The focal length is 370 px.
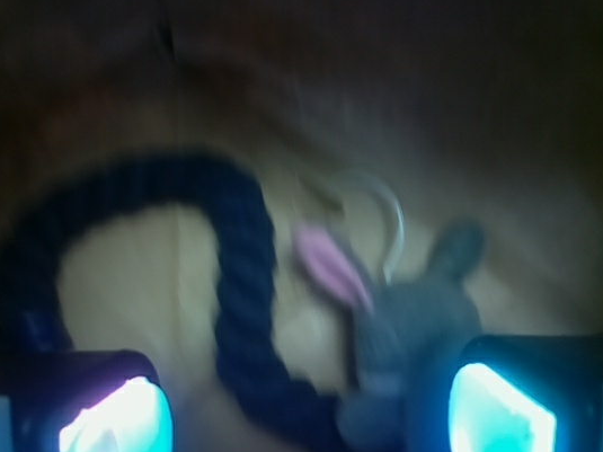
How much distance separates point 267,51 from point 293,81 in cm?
1.3

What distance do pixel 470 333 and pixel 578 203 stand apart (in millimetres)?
49

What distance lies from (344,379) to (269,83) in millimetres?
97

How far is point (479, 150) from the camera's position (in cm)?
10.7

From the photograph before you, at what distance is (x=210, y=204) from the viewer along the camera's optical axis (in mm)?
112

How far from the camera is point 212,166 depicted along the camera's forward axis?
11.3 cm

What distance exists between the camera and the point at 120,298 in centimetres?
11.0

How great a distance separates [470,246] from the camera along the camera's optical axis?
0.377 ft

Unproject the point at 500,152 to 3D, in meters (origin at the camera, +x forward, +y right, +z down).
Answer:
(0.105, 0.056, -0.021)

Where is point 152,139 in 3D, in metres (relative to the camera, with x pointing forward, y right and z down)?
(0.128, -0.052, -0.030)

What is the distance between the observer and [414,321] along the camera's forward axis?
91 mm

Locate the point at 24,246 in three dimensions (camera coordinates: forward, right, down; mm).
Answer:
(102, -81, 6)

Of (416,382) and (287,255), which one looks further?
(287,255)

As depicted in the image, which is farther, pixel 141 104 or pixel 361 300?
pixel 141 104

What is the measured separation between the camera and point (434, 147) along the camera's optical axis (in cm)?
11.4

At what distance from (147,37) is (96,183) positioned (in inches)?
1.85

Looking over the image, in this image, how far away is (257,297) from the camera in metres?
0.099

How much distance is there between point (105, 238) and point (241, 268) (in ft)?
0.161

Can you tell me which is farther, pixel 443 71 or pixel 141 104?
pixel 141 104

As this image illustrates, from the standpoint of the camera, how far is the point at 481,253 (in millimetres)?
117

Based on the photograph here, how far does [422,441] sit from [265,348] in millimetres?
43
